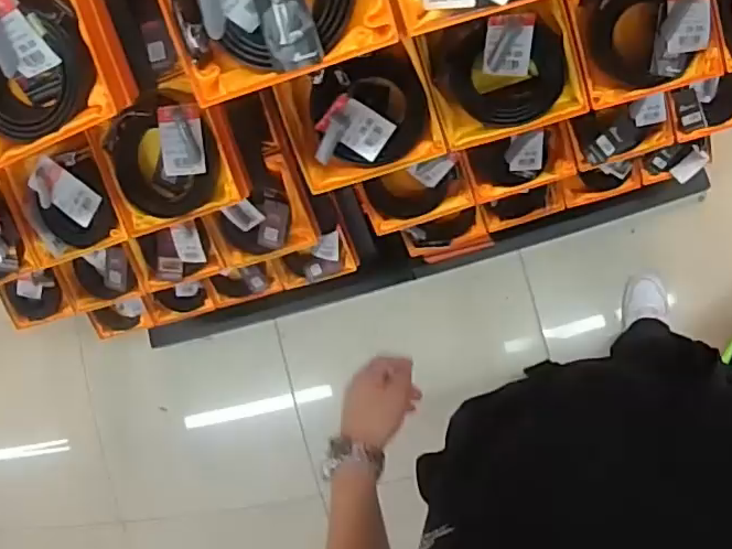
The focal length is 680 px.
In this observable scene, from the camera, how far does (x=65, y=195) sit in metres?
0.740

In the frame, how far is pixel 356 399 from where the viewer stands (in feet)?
2.220

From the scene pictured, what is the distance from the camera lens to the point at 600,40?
2.069 ft

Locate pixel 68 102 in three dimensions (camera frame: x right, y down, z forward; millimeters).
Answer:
(-238, -121, 483)

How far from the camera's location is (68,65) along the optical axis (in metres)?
0.472

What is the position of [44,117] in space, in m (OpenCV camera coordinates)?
(-0.266, -0.112, 0.496)

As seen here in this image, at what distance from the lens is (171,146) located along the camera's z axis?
2.299 feet

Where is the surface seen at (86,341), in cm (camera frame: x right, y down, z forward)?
(-78.4, 20.0, 177.4)

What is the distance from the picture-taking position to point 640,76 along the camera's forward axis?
63.5 cm

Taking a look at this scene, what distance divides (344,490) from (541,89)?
44.3 centimetres

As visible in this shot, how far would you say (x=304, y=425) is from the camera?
1.627 m

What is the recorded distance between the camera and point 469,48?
2.160 feet

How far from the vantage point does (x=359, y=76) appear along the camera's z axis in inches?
27.08
